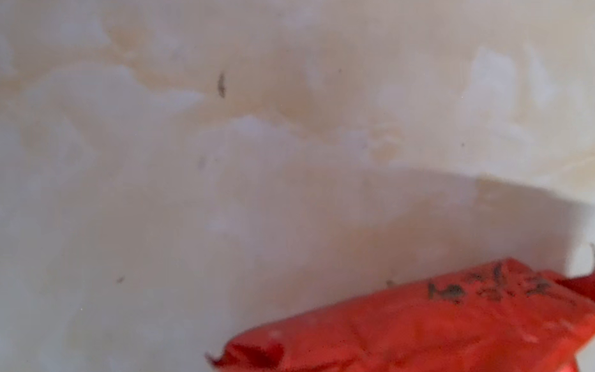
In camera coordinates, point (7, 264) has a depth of 10.9 centimetres.
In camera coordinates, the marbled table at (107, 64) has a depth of 10.5 centimetres.
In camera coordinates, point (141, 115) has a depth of 10.5 centimetres.
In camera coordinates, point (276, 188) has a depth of 10.2 centimetres.
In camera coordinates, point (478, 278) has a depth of 8.9 centimetres.
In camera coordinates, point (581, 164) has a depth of 9.3 centimetres.
